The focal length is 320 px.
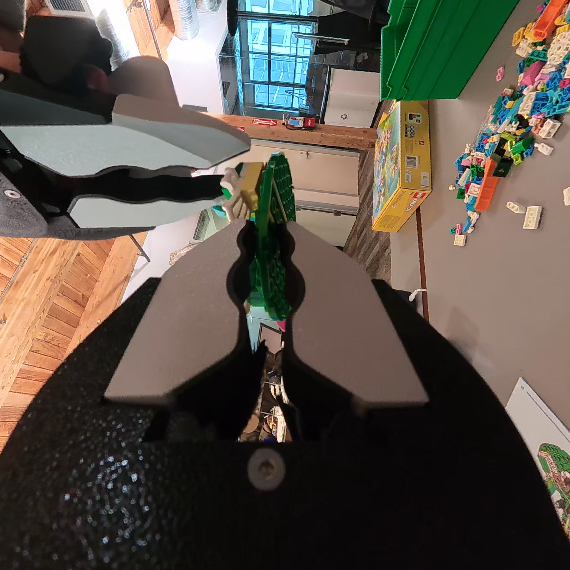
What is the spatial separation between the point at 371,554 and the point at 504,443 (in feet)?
0.11

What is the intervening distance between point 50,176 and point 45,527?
0.497 feet

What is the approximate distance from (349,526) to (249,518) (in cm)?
1.4

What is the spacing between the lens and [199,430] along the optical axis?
6.0 cm

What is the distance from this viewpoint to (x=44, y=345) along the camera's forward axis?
3361 mm

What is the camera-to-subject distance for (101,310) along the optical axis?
3.95 metres

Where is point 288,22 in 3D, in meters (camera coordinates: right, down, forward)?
(0.034, -2.638, 2.877)

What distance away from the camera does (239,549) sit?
0.05 meters

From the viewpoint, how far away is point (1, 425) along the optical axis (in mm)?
3014

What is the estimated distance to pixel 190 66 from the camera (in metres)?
4.27

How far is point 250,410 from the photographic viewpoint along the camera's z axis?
13.78 inches

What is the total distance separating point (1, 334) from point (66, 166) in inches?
134.07

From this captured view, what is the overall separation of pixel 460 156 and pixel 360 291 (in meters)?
0.55

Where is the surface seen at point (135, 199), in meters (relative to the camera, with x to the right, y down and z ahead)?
(-0.074, -0.043, 0.147)

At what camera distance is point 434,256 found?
0.58 m

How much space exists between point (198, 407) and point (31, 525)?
3.0 centimetres

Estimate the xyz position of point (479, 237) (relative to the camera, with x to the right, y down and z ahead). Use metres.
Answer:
(0.264, -0.071, 0.451)

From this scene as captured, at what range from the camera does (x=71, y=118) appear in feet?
0.33
